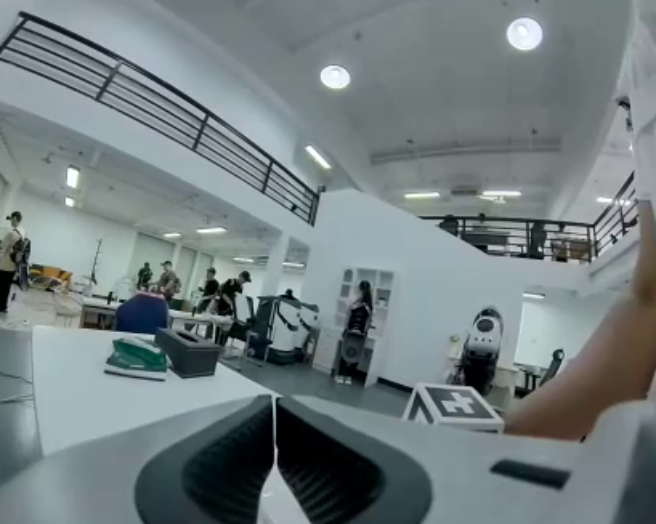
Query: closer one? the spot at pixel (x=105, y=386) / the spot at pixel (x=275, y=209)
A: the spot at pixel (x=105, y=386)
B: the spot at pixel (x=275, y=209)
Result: A: the spot at pixel (x=105, y=386)
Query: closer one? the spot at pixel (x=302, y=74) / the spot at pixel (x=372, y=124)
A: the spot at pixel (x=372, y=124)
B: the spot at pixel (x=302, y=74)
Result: B: the spot at pixel (x=302, y=74)
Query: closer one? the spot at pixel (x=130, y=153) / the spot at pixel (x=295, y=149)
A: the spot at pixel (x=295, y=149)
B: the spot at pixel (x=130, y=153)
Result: B: the spot at pixel (x=130, y=153)
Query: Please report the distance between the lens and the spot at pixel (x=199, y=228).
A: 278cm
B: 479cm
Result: B: 479cm
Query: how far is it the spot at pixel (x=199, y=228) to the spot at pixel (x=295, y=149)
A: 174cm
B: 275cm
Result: B: 275cm
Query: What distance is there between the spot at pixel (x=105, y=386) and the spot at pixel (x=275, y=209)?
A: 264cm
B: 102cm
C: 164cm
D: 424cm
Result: D: 424cm
